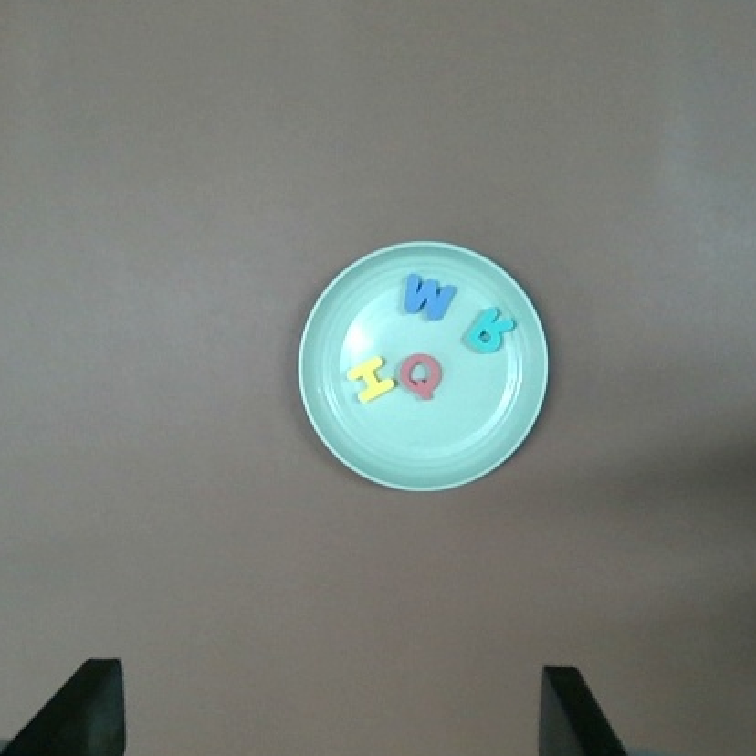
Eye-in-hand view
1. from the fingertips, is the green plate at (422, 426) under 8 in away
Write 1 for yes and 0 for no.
0
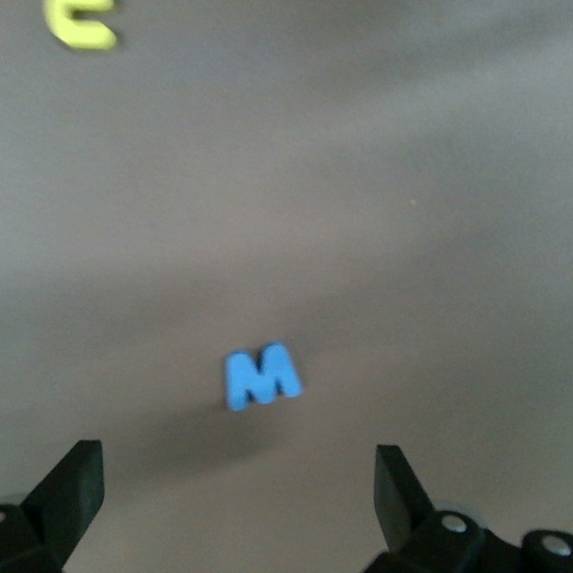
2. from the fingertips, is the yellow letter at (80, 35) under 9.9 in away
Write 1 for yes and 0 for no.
1
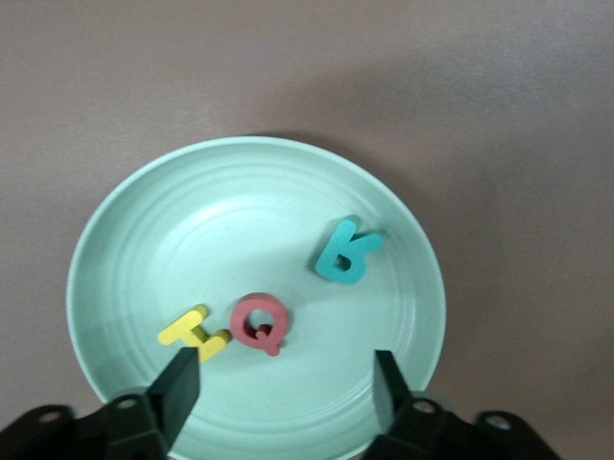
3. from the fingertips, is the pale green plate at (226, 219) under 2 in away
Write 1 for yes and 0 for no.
0
